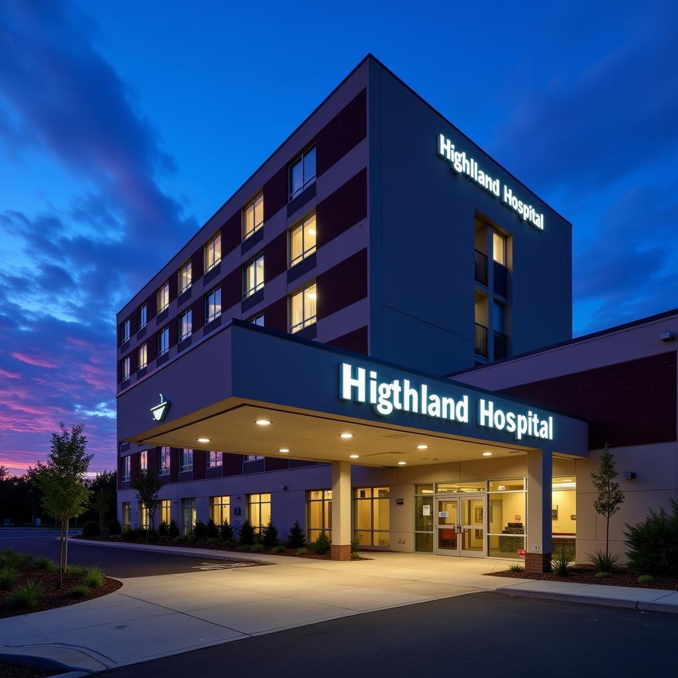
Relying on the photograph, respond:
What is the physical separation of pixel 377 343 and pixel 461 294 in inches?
246

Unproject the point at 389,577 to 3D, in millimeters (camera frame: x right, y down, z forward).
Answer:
(1415, 6648, 17266)

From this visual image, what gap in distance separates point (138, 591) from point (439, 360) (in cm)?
1579

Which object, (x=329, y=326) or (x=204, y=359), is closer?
(x=204, y=359)

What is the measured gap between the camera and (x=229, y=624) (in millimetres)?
10695

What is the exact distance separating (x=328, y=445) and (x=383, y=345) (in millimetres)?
7014

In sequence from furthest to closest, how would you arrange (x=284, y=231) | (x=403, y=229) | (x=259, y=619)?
(x=284, y=231) → (x=403, y=229) → (x=259, y=619)

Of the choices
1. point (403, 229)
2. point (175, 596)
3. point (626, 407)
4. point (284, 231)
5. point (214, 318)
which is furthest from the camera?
point (214, 318)

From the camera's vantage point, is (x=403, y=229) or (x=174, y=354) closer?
(x=403, y=229)

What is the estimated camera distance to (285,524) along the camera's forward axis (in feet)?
101

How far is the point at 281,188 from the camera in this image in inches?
1224

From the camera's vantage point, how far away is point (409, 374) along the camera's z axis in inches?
558

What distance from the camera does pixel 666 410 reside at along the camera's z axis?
1855 cm

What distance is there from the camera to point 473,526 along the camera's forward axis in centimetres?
2275

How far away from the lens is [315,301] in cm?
2802

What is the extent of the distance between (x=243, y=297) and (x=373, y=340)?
1291 centimetres

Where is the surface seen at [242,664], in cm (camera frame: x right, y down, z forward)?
(-129, 436, 829)

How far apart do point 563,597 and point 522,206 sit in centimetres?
2363

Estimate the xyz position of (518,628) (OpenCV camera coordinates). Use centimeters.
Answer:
(301, 486, 1040)

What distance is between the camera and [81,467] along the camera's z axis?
16.5 meters

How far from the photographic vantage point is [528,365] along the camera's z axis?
74.1 feet

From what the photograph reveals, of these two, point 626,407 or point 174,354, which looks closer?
point 626,407

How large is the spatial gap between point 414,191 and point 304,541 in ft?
54.4
